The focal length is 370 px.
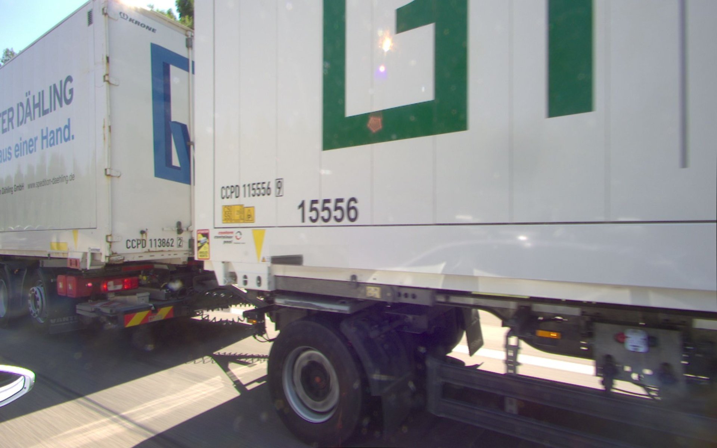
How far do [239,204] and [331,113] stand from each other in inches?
106

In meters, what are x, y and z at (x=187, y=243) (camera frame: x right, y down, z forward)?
(-1.92, 0.14, 4.09)

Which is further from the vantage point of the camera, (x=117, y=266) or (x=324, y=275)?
(x=117, y=266)

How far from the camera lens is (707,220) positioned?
4.84 ft

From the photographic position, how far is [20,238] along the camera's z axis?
5.32 metres

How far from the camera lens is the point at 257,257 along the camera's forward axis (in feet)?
9.12

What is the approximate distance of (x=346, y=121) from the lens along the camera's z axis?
7.73ft

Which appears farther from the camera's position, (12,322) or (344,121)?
(12,322)

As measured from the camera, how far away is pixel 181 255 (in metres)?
4.10

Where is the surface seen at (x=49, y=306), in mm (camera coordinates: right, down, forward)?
(-4082, 956, 4841)

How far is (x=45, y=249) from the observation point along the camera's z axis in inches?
197

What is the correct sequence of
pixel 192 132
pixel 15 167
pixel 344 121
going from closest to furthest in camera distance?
pixel 344 121
pixel 192 132
pixel 15 167

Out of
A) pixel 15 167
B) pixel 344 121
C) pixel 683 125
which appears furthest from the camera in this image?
pixel 15 167

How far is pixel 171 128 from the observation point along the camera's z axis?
3967 millimetres

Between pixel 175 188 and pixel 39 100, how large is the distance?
2.85 meters

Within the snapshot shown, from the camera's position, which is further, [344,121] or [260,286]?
[260,286]

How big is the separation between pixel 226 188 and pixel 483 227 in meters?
3.54

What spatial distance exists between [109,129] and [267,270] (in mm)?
2682

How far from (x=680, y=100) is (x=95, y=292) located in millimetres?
5204

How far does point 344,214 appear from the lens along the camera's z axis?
238 centimetres

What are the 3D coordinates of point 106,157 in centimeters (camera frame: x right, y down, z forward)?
(-273, -77, 397)

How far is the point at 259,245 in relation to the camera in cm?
274

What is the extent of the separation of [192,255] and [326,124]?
264 cm
